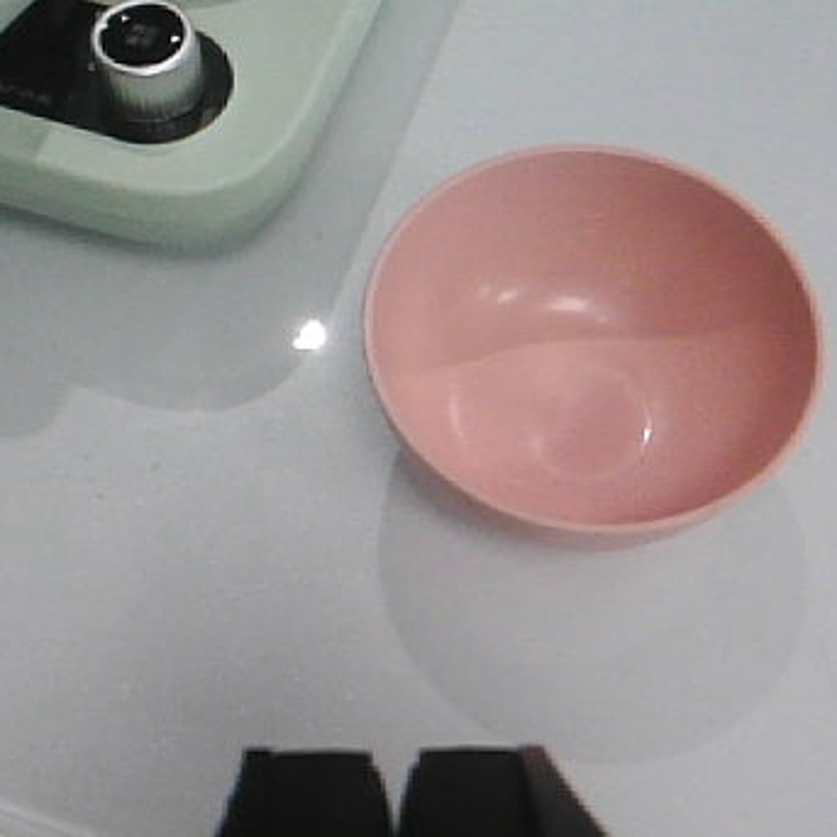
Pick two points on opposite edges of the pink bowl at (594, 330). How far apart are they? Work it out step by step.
Real size ~ 13.1 cm
Edge pixels: (367, 340), (818, 340)
Size in pixels = 818 - 367 = 451 px
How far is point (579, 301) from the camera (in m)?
0.405
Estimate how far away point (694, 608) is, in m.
0.379
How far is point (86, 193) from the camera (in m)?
0.377
